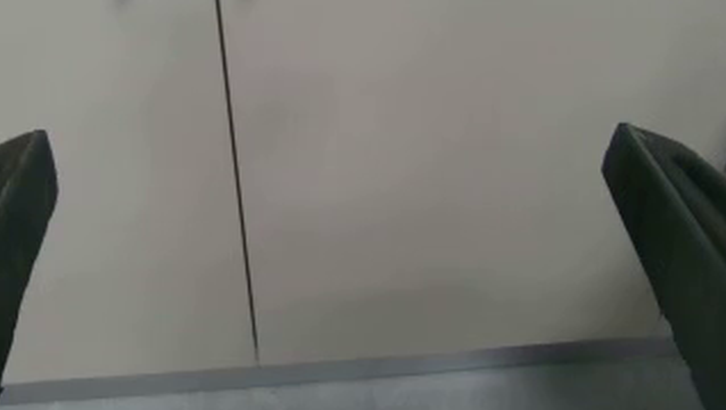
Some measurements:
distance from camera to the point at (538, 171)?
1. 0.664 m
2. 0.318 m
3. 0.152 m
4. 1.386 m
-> 1
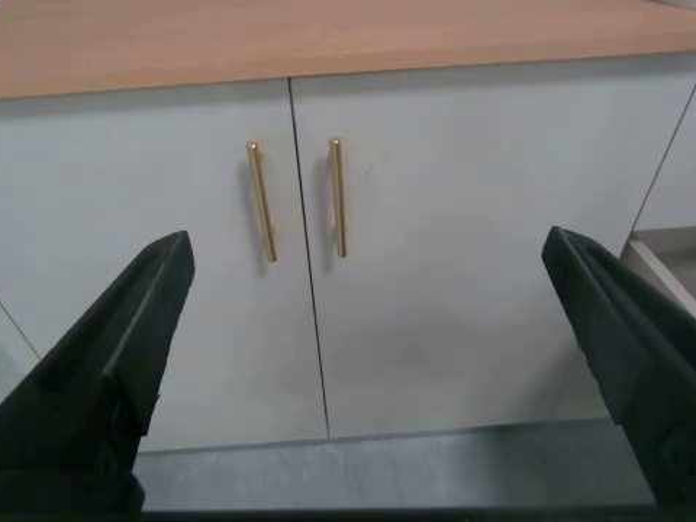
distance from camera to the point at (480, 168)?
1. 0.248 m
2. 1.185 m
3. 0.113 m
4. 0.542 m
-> 4
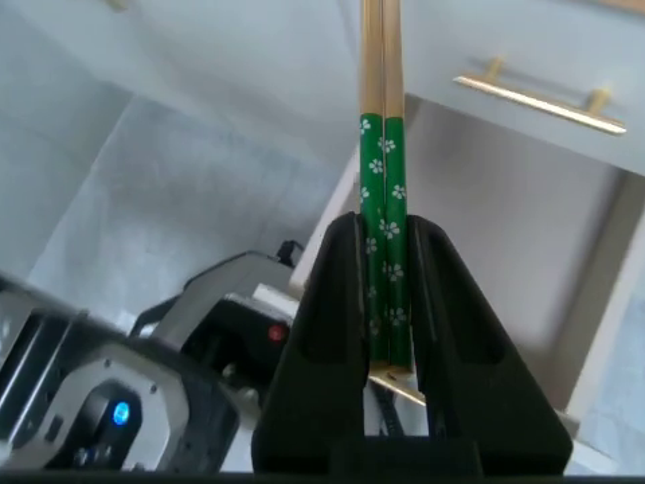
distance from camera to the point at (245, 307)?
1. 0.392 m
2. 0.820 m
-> 2
